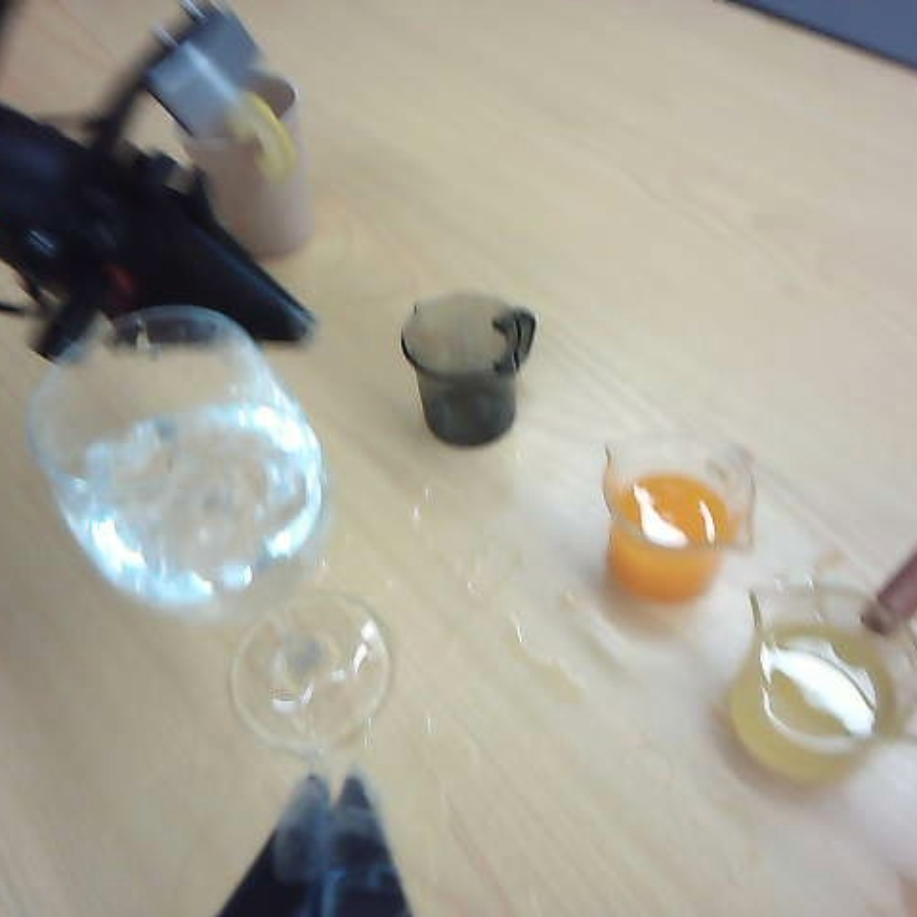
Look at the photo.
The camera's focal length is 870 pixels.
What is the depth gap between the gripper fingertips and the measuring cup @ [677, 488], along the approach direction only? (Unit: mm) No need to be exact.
255 mm.
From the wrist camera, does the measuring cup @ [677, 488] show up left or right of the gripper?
Right.
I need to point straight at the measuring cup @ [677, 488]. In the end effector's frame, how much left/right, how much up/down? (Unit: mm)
Right: 116 mm and down: 128 mm.
